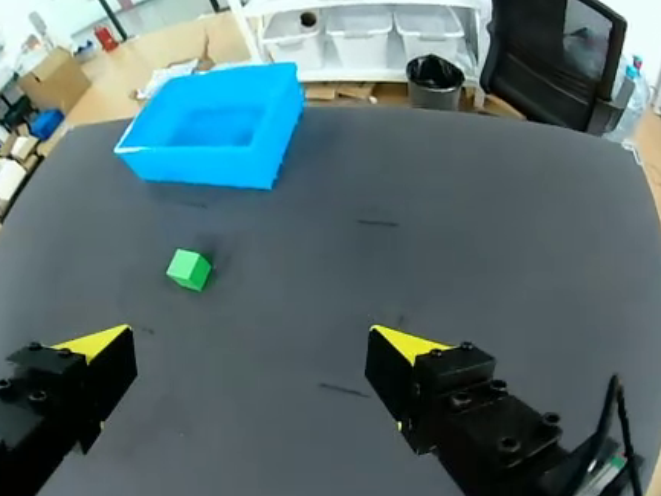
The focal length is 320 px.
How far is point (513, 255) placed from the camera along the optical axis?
275 mm

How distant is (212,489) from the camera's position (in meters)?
0.212

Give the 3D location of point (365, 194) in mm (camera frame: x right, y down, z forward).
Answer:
(37, -55, 335)

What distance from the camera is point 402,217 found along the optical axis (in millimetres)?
315

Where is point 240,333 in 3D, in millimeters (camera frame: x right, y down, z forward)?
(-80, 80, 282)

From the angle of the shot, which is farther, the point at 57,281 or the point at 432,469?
the point at 57,281

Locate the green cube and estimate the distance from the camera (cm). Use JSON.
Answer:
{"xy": [188, 269], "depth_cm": 28.9}

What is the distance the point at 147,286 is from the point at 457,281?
1.051 feet

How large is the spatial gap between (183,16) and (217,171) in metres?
3.681

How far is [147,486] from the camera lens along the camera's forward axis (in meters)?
0.211

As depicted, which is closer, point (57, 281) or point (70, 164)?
point (57, 281)

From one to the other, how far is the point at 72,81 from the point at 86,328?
10.099 feet

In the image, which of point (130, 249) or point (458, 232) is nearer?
point (458, 232)

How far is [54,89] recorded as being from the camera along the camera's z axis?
1798 millimetres

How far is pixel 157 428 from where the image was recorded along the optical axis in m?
0.242

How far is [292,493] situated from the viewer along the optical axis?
0.207 m

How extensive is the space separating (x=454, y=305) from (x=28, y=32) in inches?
194.99

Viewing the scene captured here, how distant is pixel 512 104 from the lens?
2.954ft
